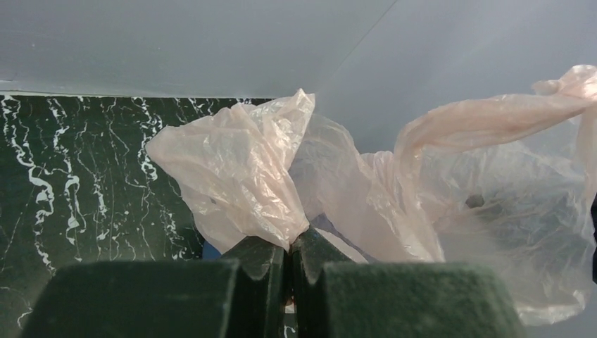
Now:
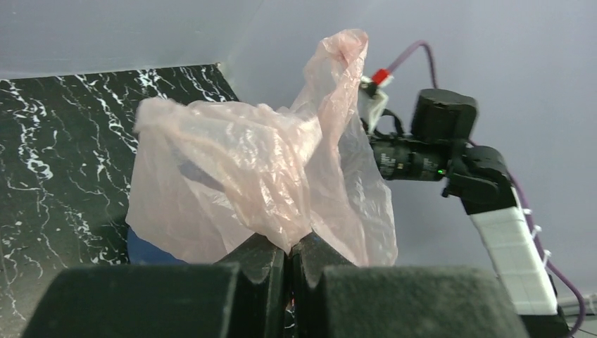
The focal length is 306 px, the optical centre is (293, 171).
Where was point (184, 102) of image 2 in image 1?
hidden
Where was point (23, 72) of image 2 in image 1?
[153, 93]
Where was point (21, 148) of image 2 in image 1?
[140, 152]
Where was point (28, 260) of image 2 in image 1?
[127, 244]
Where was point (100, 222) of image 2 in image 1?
[185, 224]
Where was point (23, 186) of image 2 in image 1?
[135, 183]
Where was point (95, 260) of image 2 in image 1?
[175, 257]
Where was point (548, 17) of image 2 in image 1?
out of view
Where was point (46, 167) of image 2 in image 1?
[153, 170]
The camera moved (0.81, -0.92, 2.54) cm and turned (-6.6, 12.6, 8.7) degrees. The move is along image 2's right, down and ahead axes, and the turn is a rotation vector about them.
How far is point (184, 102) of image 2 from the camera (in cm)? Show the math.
In image 1: hidden, so can't triangulate
Depth ≈ 77.6 cm
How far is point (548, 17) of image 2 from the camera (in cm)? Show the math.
In image 1: out of view, so can't triangulate
Depth ≈ 53.4 cm
